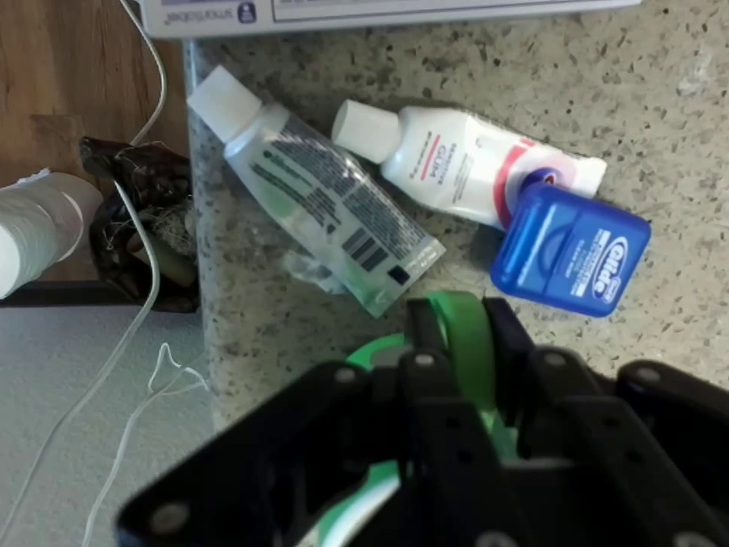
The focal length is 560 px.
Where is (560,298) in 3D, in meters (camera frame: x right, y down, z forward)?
(0.069, 0.009, 0.199)

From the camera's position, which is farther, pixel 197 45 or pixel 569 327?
pixel 569 327

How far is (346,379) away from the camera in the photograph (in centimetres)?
11.9

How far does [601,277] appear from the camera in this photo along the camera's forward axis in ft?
0.656

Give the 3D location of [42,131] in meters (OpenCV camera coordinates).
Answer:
(-0.577, -0.253, 0.986)

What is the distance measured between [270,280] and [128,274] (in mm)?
742

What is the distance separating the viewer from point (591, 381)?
0.395 feet

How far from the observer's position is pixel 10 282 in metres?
0.727

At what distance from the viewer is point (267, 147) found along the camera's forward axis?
0.173 meters

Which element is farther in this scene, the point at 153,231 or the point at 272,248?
the point at 153,231

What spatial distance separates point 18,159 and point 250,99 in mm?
1026

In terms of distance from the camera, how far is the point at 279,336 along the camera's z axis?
0.705ft

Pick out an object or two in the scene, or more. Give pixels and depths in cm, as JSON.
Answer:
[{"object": "blue floss box", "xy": [573, 251], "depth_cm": 19.3}]

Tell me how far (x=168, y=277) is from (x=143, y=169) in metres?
0.181

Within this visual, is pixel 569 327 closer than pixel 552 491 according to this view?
No

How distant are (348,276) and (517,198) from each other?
0.067 m

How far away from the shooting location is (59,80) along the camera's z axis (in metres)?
0.962

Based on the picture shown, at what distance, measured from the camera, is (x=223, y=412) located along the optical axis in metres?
0.223
